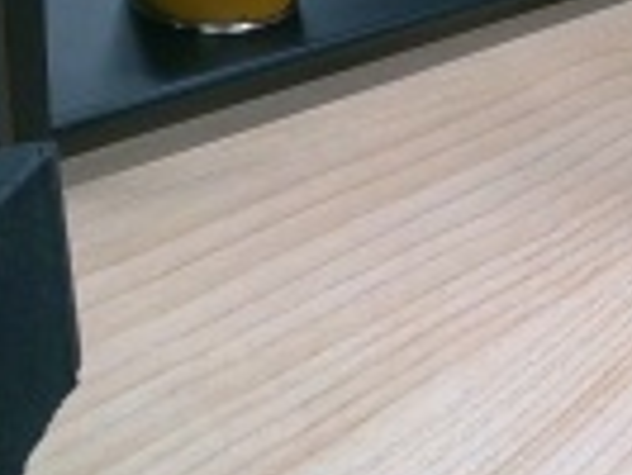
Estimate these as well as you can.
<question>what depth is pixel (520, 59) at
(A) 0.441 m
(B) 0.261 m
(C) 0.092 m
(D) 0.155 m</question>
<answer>(A) 0.441 m</answer>
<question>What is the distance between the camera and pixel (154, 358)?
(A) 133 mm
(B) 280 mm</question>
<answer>(B) 280 mm</answer>
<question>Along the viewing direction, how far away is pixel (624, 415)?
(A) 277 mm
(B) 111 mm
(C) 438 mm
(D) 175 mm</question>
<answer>(A) 277 mm</answer>
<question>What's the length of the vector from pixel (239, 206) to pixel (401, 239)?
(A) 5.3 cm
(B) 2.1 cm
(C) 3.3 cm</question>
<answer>(A) 5.3 cm</answer>
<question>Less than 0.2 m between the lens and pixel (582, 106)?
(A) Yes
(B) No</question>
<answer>(B) No</answer>
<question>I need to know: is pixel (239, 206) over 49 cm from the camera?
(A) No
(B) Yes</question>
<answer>(A) No</answer>
